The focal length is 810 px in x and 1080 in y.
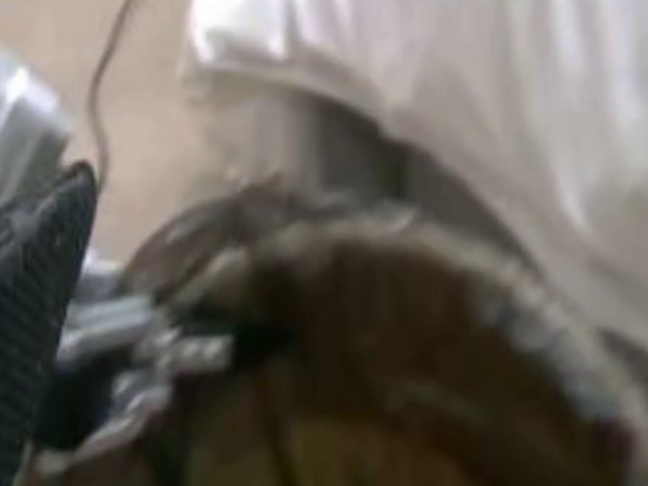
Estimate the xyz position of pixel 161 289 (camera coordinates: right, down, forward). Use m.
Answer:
(-0.058, 0.012, 0.299)

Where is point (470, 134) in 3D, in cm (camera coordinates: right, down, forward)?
(10.0, -5.5, 53.9)

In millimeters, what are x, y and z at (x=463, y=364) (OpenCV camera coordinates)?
(55, 35, 314)

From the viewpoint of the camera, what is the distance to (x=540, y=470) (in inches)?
12.24

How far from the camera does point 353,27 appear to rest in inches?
24.87

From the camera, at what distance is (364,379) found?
33.9 centimetres

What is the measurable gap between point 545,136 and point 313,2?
26.6 centimetres

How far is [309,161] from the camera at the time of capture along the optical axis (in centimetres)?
84.1

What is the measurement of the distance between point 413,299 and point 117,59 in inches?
40.58

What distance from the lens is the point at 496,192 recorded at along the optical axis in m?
0.534

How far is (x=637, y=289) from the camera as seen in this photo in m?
0.438

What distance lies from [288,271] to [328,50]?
0.384m

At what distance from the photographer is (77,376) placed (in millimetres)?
286

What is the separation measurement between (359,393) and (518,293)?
0.080 metres

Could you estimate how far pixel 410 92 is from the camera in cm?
58.9

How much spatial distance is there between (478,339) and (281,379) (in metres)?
0.084

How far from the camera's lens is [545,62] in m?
0.458
